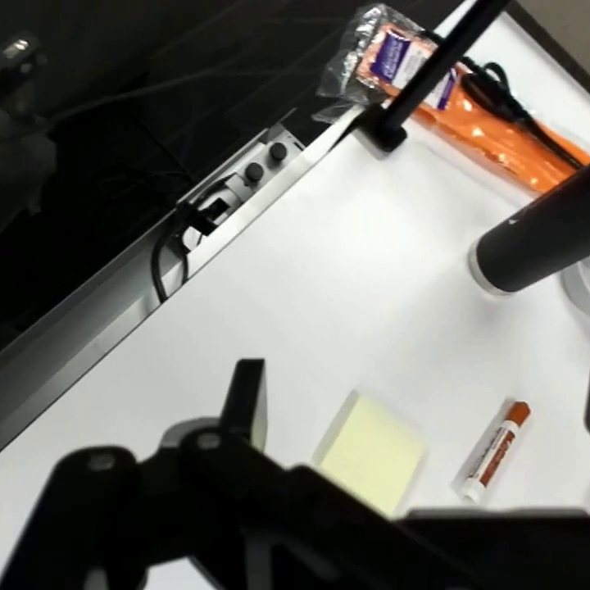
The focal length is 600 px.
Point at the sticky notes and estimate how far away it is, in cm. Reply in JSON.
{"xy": [373, 453], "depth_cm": 51.2}
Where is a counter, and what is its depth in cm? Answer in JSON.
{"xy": [322, 311], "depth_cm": 54.7}
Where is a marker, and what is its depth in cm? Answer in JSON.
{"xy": [496, 449], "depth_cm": 54.9}
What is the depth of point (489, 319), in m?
0.612
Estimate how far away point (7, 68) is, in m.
0.382
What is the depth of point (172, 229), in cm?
73.7
